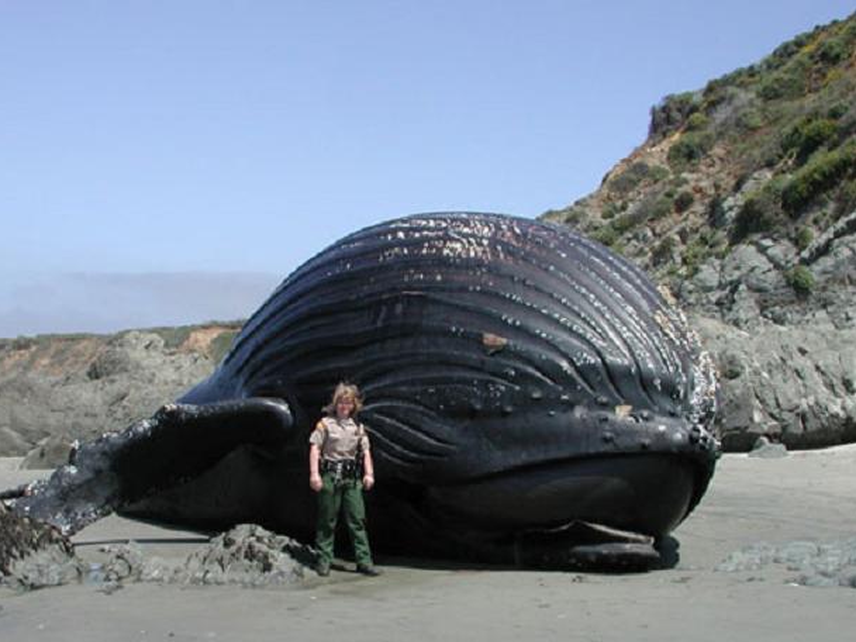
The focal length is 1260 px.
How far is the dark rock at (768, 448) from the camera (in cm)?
1236.7
